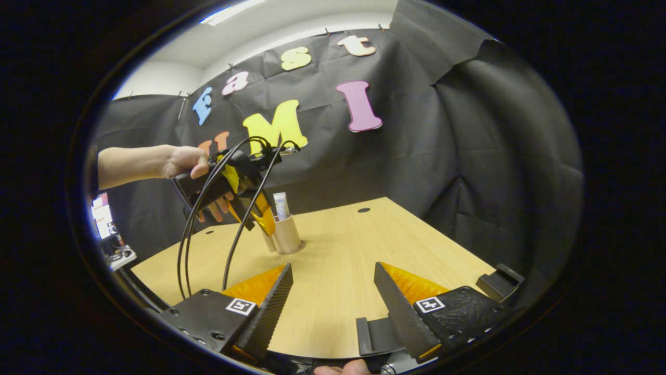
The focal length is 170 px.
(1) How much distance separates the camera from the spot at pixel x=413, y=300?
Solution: around 7.7 cm
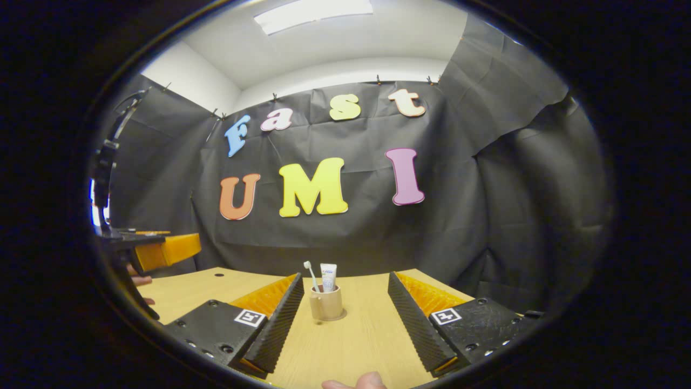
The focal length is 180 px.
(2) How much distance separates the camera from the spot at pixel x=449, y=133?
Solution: around 83.4 cm
